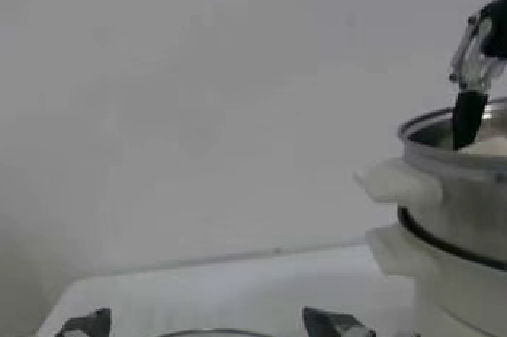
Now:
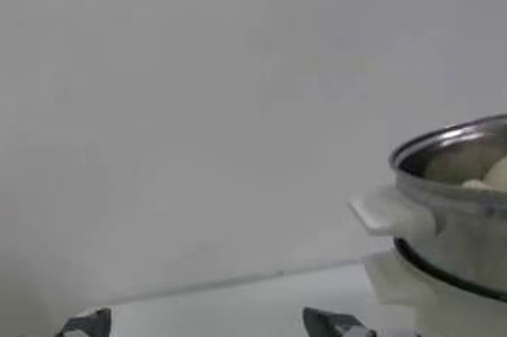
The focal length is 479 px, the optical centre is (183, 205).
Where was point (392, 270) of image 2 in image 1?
[395, 242]
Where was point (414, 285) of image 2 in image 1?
[416, 256]
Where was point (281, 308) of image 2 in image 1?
[280, 289]
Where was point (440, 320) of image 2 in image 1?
[440, 292]
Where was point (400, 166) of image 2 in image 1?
[409, 137]
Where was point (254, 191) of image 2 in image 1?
[257, 167]
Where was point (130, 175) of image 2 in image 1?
[131, 144]
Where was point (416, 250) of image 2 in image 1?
[420, 222]
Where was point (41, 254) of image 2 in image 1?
[38, 221]
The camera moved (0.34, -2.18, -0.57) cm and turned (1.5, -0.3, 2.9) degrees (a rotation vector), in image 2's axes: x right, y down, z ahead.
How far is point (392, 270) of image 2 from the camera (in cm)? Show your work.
In image 1: (395, 242)
Lens distortion: small
With the camera's turn undone = (395, 242) rotated by (-1.5, 0.3, -2.9) degrees = (400, 244)
Disparity in y = 244 - 270 = -26 px
Pixels from centre = 244 - 205 = 39 px
Depth = (focal length * move down - pixels from centre * move ahead) / disparity = (479 * (-2.18) - 39 * (-0.57)) / (-26) = (-1044.22 - (-22.23)) / (-26) = -1021.99 / (-26) = 39.3 cm
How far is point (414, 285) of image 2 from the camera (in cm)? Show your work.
In image 1: (416, 256)
Lens distortion: small
With the camera's turn undone = (416, 256) rotated by (-1.5, 0.3, -2.9) degrees = (422, 257)
Disparity in y = 257 - 285 = -28 px
Pixels from centre = 257 - 205 = 52 px
Depth = (focal length * move down - pixels from centre * move ahead) / disparity = (479 * (-2.18) - 52 * (-0.57)) / (-28) = (-1044.22 - (-29.64)) / (-28) = -1014.58 / (-28) = 36.2 cm
